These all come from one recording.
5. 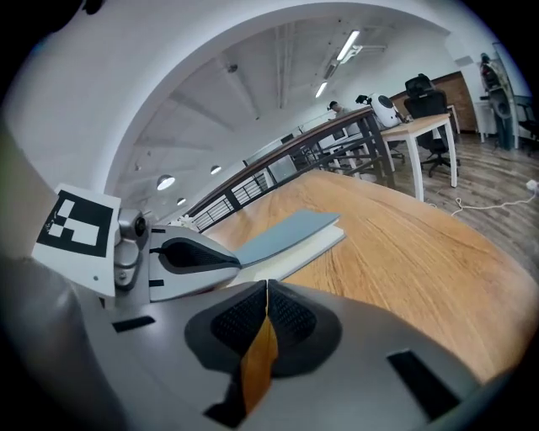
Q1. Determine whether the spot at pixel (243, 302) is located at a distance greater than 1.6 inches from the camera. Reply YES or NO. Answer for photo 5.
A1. YES.

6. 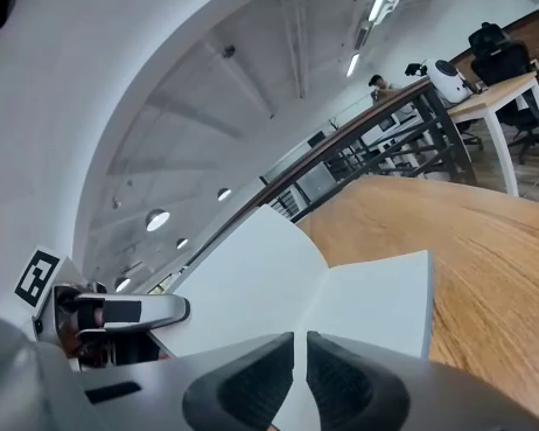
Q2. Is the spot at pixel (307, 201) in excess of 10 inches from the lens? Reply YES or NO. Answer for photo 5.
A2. YES.

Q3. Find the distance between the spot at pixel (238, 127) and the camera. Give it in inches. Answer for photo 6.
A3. 203.9 inches.

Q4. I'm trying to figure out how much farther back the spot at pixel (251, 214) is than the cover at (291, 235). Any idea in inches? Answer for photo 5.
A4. 14.2 inches.

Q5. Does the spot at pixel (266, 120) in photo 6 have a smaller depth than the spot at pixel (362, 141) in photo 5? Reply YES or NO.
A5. NO.

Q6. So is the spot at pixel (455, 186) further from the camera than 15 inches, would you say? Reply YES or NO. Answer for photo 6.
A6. NO.

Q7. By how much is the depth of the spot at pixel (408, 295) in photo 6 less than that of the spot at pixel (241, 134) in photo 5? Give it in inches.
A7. 189.3 inches.

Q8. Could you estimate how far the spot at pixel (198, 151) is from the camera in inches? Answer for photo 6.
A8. 193.0 inches.

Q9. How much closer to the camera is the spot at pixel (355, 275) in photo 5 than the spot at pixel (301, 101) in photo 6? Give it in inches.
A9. 204.9 inches.

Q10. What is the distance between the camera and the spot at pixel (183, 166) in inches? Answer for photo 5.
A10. 189.3 inches.

